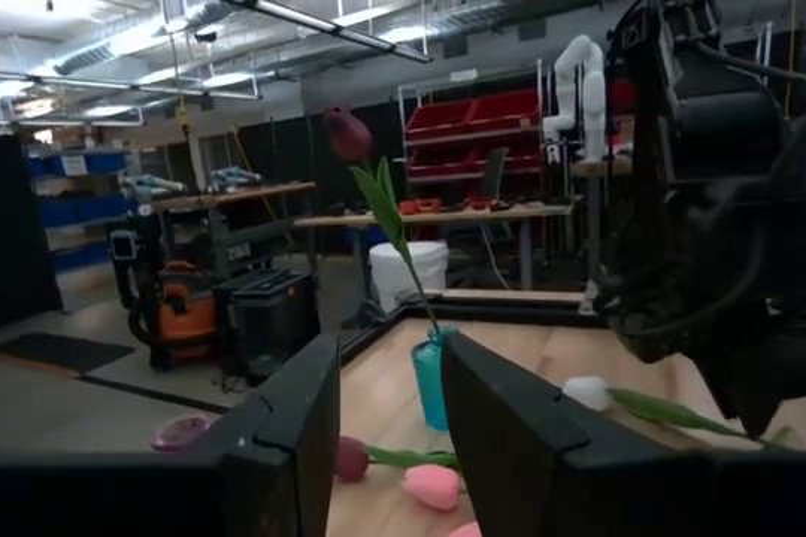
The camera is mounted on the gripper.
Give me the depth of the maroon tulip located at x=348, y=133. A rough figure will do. 0.40 metres
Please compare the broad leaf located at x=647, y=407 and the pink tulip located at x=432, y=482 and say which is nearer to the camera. the pink tulip
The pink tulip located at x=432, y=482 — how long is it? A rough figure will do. 0.04 metres
